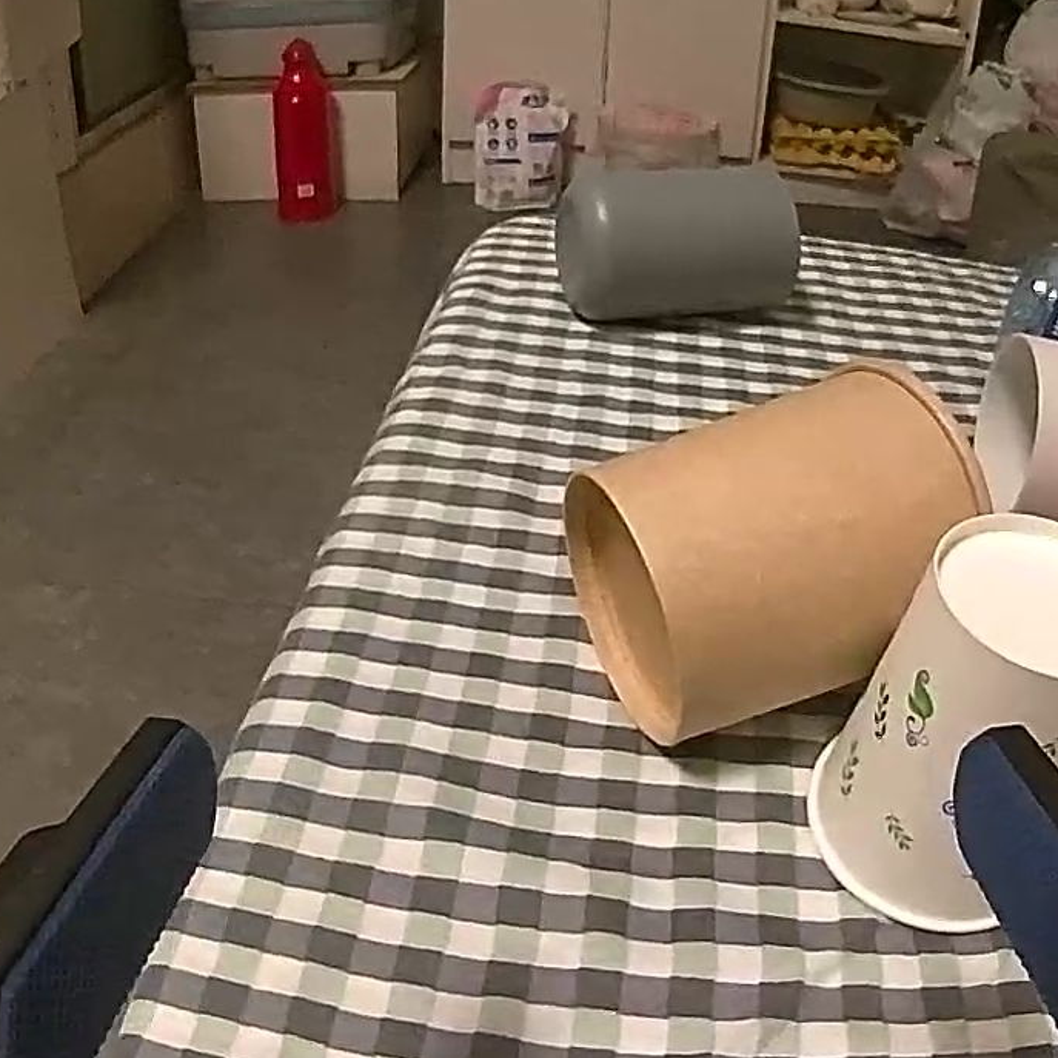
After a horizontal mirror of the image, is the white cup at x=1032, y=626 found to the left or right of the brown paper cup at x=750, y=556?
Left

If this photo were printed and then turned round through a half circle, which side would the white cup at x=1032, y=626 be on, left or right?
Left

